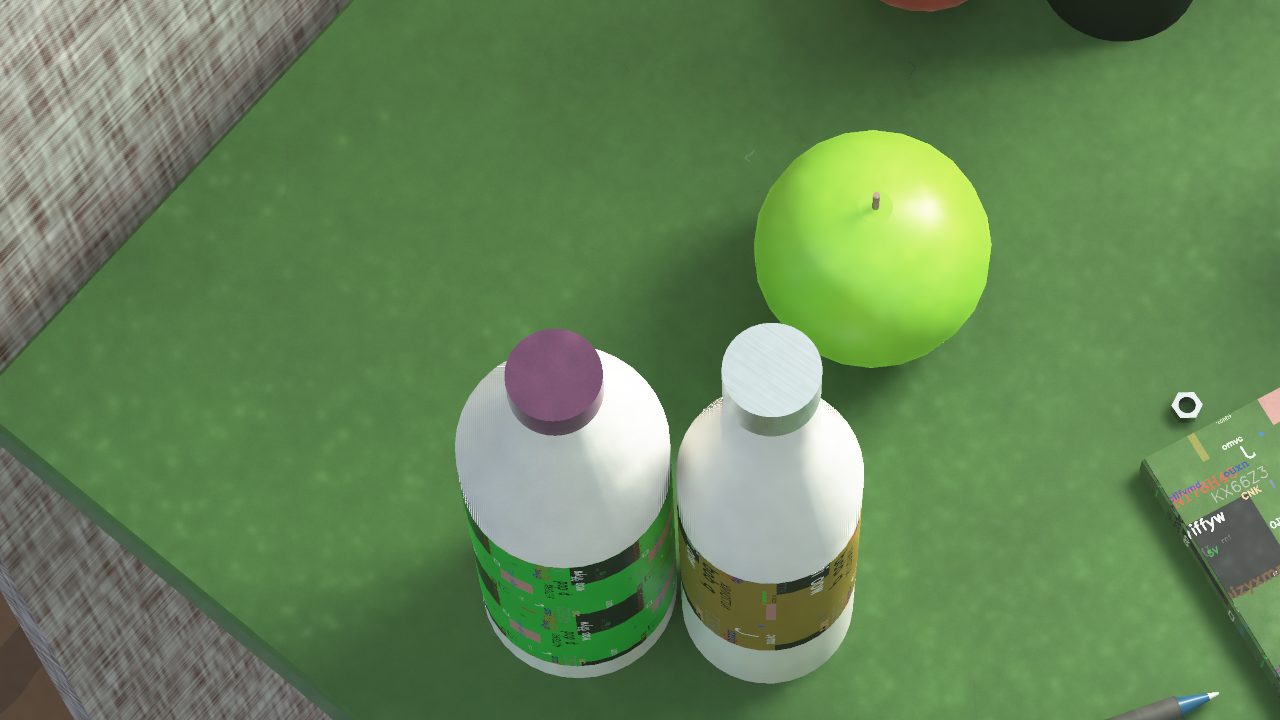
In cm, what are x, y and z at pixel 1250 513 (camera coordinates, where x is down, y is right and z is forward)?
(5.4, 21.3, 141.6)

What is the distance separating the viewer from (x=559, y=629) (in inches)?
53.49

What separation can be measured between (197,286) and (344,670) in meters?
0.156

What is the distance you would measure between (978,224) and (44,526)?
45.4cm

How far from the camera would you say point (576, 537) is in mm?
1272

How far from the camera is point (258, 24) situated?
4.944ft

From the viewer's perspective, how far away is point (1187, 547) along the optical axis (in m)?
1.423

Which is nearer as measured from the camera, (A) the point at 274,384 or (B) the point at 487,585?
(B) the point at 487,585

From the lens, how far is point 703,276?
1.465 meters

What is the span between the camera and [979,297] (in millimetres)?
1421

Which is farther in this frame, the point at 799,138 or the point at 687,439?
the point at 799,138

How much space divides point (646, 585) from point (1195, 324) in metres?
0.240

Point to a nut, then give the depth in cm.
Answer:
[1190, 399], 144.0 cm

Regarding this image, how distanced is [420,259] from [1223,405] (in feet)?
0.963

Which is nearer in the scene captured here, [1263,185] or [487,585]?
[487,585]

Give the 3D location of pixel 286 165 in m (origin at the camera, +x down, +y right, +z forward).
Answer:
(-0.071, -0.129, 1.484)

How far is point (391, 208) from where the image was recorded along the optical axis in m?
1.477

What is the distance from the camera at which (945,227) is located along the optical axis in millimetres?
1393
